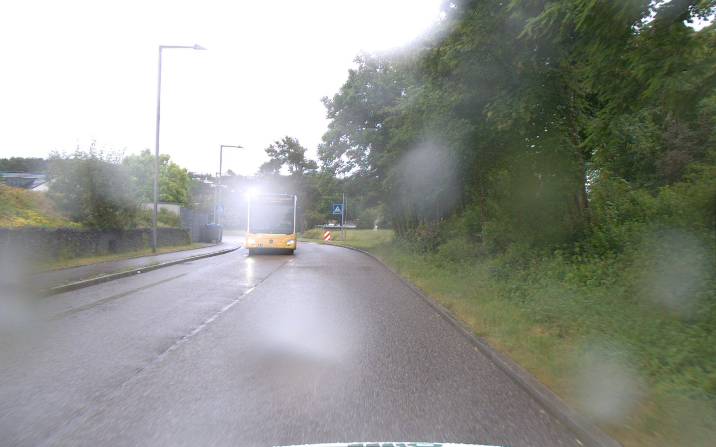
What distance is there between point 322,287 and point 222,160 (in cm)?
4132

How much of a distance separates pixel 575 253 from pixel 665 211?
216 centimetres

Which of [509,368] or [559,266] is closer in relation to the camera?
[509,368]

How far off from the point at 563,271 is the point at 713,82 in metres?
4.09

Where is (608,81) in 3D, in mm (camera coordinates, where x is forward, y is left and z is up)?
(10176, -4140, 2232)

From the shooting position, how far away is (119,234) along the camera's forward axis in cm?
2301

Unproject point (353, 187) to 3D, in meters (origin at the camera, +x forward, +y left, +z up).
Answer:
(35.45, 0.62, 1.80)

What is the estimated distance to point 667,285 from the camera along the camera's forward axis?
8810 mm

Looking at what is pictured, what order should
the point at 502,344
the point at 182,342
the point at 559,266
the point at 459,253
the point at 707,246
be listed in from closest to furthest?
1. the point at 502,344
2. the point at 182,342
3. the point at 707,246
4. the point at 559,266
5. the point at 459,253

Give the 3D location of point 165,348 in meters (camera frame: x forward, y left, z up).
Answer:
(7.19, 2.37, -1.46)

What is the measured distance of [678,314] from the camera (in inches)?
265

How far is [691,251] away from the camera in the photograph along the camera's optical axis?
32.9 ft

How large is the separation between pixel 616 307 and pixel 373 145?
27613 mm

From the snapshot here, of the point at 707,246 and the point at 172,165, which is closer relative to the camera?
the point at 707,246

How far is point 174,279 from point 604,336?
39.3 ft

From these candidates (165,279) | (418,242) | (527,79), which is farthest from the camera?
(418,242)

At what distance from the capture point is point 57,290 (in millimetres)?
12520

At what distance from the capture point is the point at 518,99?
1217 cm

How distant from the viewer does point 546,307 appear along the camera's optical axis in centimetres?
867

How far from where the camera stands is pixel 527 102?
12384mm

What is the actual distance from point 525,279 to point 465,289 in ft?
5.52

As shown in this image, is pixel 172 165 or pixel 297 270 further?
pixel 172 165

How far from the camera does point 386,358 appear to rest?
689cm
